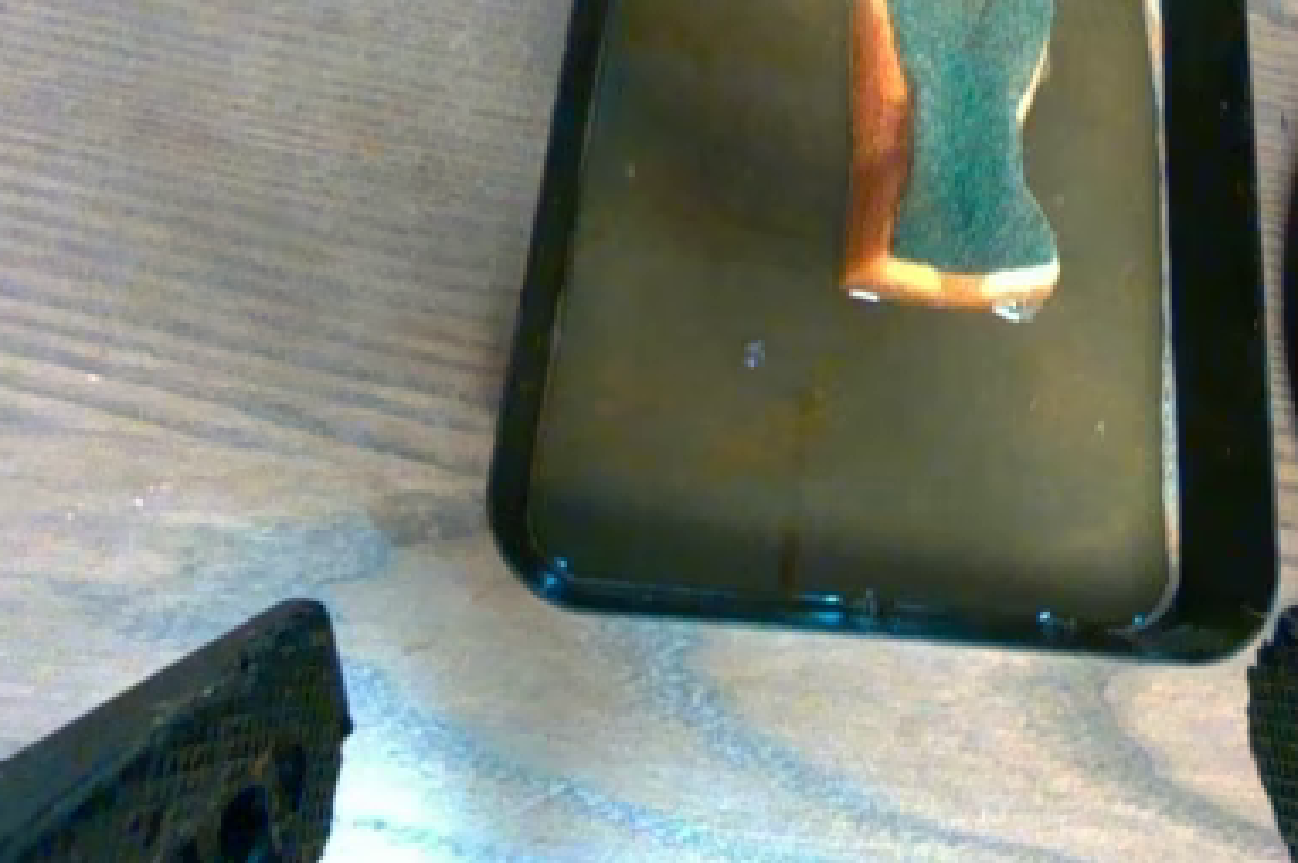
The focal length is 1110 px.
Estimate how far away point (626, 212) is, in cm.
29.4
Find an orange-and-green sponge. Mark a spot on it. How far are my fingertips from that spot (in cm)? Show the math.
Where the fingertips would meet: at (789, 665), depth ≈ 9.5 cm
Orange-and-green sponge: at (956, 137), depth ≈ 28.8 cm
Forward = object depth - fingertip depth = 28.8 - 9.5 = 19.3 cm
Right of the fingertips ≈ 4.1 cm
Down from the fingertips ≈ -6.9 cm
Straight-line distance = √(forward² + right² + down²) = √(19.3² + 4.1² + (-6.9)²) = 20.9 cm
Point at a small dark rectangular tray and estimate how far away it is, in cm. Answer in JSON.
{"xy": [572, 273], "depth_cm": 28.5}
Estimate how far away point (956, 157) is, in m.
0.29
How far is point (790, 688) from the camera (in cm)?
27.0
